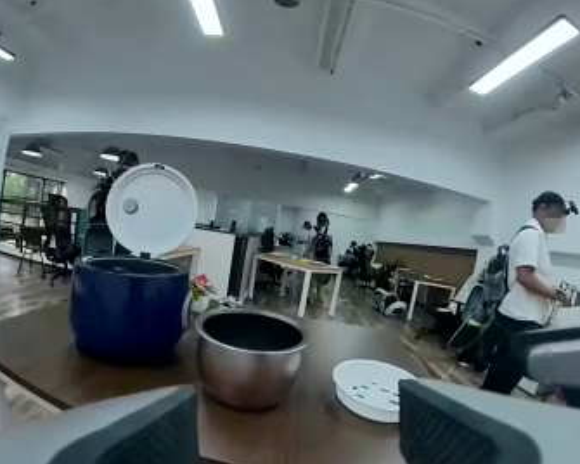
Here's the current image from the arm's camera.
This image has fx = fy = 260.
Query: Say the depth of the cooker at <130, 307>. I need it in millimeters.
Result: 465 millimeters.
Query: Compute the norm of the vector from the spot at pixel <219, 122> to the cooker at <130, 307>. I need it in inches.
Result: 129.5 inches.
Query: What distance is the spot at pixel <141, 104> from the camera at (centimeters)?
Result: 326.0 centimeters.
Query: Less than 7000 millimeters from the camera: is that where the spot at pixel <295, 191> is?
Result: Yep.
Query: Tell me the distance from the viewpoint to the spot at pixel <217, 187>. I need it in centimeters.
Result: 493.6 centimeters.
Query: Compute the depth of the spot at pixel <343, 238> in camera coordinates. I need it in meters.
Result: 5.018 meters.
